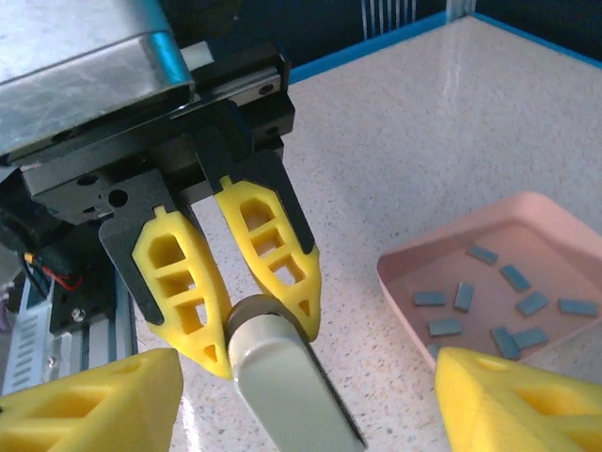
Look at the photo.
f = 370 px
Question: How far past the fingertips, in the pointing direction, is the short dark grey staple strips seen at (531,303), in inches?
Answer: 7.5 in

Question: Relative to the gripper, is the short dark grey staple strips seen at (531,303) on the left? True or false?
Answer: false

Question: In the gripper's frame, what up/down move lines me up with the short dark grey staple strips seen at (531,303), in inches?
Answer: 5.0 in down

